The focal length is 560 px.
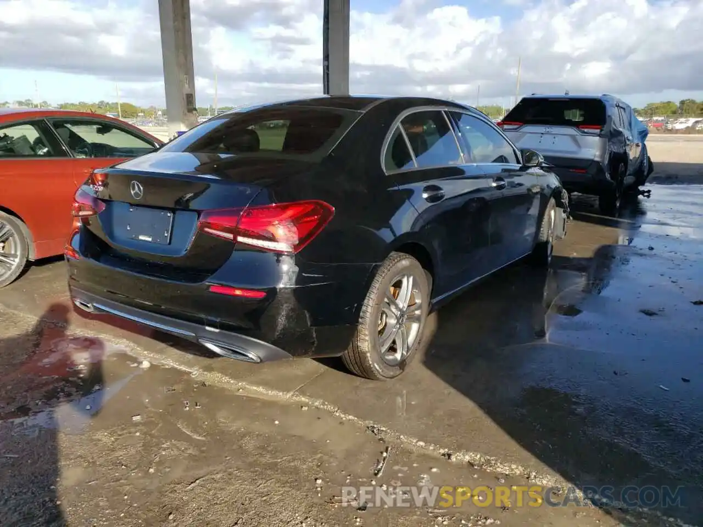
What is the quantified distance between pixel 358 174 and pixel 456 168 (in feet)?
3.70

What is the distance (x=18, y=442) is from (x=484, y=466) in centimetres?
222

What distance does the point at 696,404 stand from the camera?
3.12 metres

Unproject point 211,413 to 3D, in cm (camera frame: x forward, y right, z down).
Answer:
(299, -75, 80)

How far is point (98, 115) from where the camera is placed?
5.90m

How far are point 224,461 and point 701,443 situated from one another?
2316mm

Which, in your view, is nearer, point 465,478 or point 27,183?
point 465,478

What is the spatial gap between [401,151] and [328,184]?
2.54 feet

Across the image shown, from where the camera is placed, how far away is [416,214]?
3266mm

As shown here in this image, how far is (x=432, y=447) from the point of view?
2705mm

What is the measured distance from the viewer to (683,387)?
3305 millimetres

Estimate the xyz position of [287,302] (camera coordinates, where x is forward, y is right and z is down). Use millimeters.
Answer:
(2633, -301, 185)

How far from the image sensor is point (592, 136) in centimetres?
783

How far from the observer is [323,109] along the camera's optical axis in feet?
11.7

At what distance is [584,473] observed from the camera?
2.51m

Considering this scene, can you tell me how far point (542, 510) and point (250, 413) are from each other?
1.51 metres

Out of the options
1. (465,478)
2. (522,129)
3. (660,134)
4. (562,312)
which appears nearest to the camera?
(465,478)

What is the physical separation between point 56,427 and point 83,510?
72cm

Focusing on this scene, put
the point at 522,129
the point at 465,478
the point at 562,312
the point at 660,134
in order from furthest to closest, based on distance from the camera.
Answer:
the point at 660,134 → the point at 522,129 → the point at 562,312 → the point at 465,478

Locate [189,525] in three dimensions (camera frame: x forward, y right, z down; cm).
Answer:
(219, -63, 102)

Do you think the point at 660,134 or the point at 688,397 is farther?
the point at 660,134

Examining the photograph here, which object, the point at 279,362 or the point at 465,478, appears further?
the point at 279,362

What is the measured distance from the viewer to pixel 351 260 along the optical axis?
2.84 m
